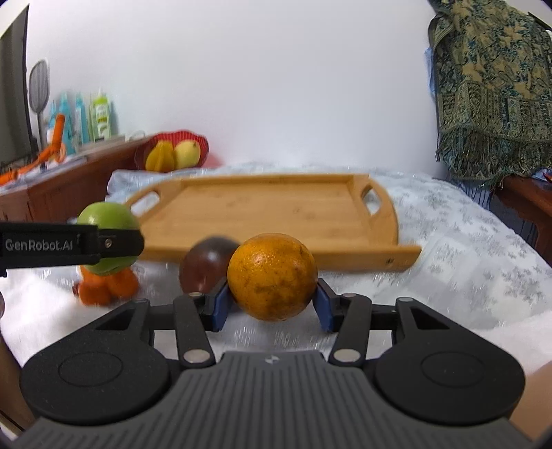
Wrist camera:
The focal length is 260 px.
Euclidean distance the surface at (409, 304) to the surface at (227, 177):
42.4cm
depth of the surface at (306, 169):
65.9cm
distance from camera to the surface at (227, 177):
46.9cm
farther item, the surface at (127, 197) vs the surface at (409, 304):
the surface at (127, 197)
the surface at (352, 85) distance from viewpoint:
65.6cm
